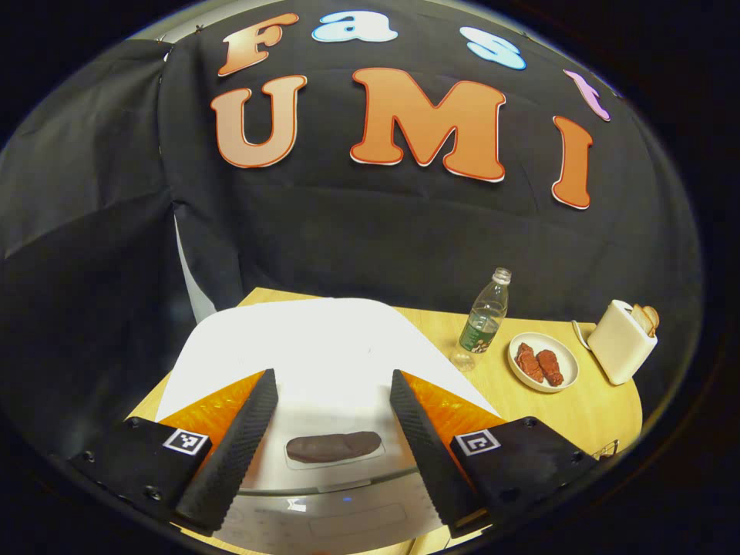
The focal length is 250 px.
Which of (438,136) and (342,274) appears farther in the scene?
(342,274)

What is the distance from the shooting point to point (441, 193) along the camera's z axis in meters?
0.530

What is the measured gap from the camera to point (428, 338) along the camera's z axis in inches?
22.23

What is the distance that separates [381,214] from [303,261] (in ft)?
0.901

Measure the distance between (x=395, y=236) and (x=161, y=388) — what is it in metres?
0.641

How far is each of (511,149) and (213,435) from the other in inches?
27.06

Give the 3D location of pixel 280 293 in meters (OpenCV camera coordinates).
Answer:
(-0.262, 0.053, 0.692)

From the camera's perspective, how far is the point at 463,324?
624 mm

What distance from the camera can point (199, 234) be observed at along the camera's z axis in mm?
719

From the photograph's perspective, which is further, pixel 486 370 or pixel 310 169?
pixel 310 169

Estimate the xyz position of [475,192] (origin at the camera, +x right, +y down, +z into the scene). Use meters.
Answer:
(0.258, -0.224, 0.515)

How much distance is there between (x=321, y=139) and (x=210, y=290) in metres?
0.749

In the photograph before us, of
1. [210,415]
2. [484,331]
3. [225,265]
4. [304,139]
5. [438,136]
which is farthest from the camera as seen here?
[225,265]

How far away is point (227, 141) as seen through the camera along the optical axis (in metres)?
0.524

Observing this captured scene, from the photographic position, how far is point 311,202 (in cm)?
58.8

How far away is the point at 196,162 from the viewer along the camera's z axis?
0.580 m

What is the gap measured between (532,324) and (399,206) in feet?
1.835

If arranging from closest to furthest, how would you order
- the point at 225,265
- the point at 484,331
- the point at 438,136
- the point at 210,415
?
the point at 210,415
the point at 484,331
the point at 438,136
the point at 225,265

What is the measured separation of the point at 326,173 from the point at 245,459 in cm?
60.9

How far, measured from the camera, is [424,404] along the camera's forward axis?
111 millimetres

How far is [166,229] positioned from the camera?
2.023ft

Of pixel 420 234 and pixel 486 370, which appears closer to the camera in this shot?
pixel 486 370

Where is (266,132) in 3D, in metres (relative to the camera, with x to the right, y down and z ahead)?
(-0.253, -0.438, 0.501)
